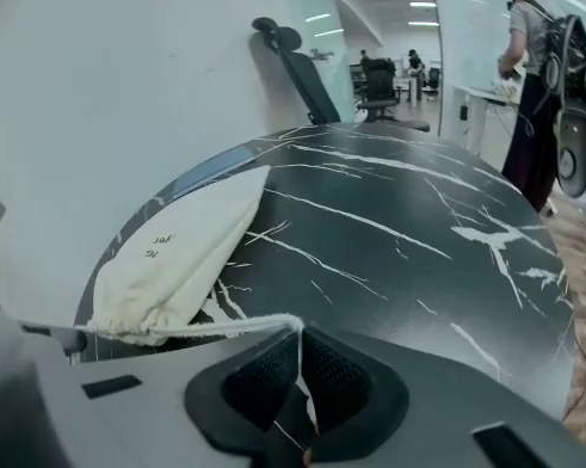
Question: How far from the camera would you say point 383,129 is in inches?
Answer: 14.4 inches

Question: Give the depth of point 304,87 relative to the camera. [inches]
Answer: 22.4 inches

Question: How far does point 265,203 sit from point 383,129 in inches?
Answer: 13.7 inches

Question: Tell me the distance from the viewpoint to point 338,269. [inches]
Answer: 5.9 inches

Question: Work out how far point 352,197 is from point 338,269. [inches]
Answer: 4.1 inches

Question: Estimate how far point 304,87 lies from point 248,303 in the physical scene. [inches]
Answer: 29.3 inches

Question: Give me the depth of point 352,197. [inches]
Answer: 8.3 inches

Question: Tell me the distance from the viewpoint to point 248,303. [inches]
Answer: 5.8 inches

